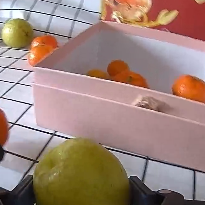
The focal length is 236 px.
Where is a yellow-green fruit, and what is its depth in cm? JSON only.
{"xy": [80, 188], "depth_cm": 9.4}
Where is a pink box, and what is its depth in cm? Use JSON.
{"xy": [141, 126], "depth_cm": 19.7}
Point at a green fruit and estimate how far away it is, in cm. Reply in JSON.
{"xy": [17, 33], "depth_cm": 39.4}
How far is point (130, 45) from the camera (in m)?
0.345
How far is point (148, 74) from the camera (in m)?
0.348
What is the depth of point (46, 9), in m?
0.443
